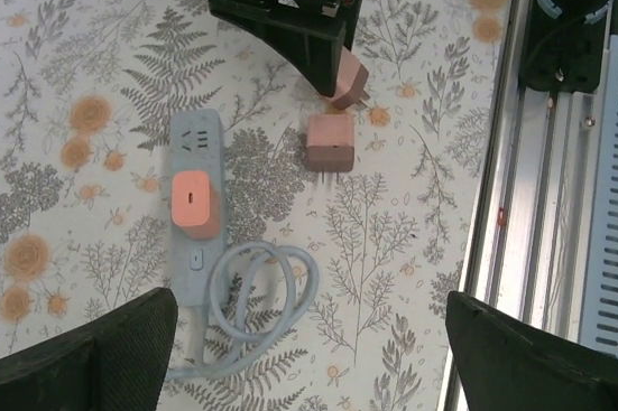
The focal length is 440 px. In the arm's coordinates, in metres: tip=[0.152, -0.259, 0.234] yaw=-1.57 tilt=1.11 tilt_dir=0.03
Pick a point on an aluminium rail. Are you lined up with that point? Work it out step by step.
Aluminium rail: pixel (534, 254)
Spot straight below the gripper: (326, 330)
Gap right in the image ~ 0.180 m
Gap up in the image ~ 0.065 m
Image right, in the arm's axes = (cos(yaw), sin(yaw)) = (cos(-1.57), sin(-1.57)) = (0.001, -1.000)
Image up, in the arm's axes = (-sin(yaw), cos(yaw)) = (1.000, 0.001)
Move = gap right * image right + gap up * image up = 0.180 * (0.001, -1.000) + 0.065 * (1.000, 0.001) = (0.065, -0.180) m
New position = tip + move = (0.152, -0.259) + (0.065, -0.180) = (0.217, -0.439) m
Distance to move = sqrt(0.065**2 + (-0.180)**2) = 0.191 m
Lined up (within 0.02 m)? 0.191 >= 0.02, so no
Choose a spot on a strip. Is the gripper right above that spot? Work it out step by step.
Strip: pixel (191, 142)
Spot straight below the gripper: (326, 330)
Gap right in the image ~ -0.115 m
Gap up in the image ~ 0.159 m
Image right, in the arm's axes = (cos(yaw), sin(yaw)) = (cos(-1.57), sin(-1.57)) = (0.001, -1.000)
Image up, in the arm's axes = (-sin(yaw), cos(yaw)) = (1.000, 0.001)
Move = gap right * image right + gap up * image up = -0.115 * (0.001, -1.000) + 0.159 * (1.000, 0.001) = (0.159, 0.115) m
New position = tip + move = (0.152, -0.259) + (0.159, 0.115) = (0.311, -0.144) m
Distance to move = sqrt(0.159**2 + 0.115**2) = 0.196 m
Lined up (within 0.02 m)? 0.196 >= 0.02, so no
